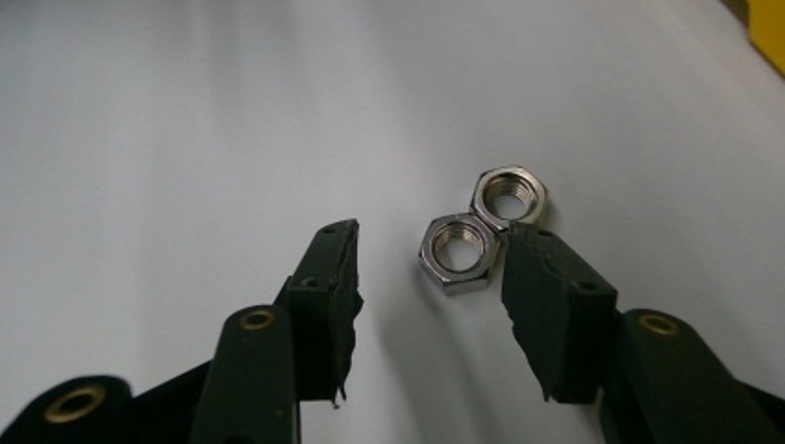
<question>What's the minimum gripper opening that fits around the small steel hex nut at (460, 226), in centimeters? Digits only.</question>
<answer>2.0</answer>
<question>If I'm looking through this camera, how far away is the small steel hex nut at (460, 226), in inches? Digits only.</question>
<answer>4.6</answer>
